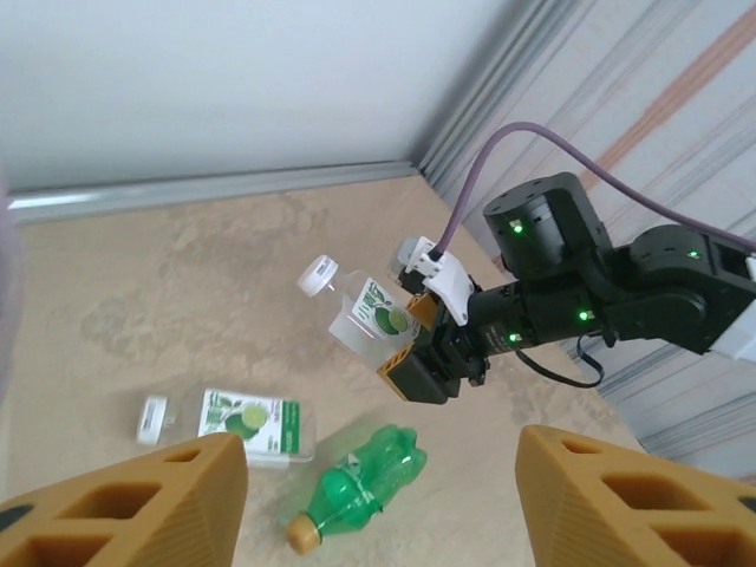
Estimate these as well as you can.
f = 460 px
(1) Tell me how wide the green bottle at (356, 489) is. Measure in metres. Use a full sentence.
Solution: To fit around the green bottle at (356, 489), the fingers should spread 0.054 metres.
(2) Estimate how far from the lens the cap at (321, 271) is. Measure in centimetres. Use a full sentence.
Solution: The cap at (321, 271) sits 41.7 centimetres from the camera.
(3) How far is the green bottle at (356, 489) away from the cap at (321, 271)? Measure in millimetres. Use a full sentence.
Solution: Going straight from the green bottle at (356, 489) to the cap at (321, 271) covers 202 millimetres.
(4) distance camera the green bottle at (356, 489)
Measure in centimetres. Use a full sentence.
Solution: The range from the camera to the green bottle at (356, 489) is 42.0 centimetres.
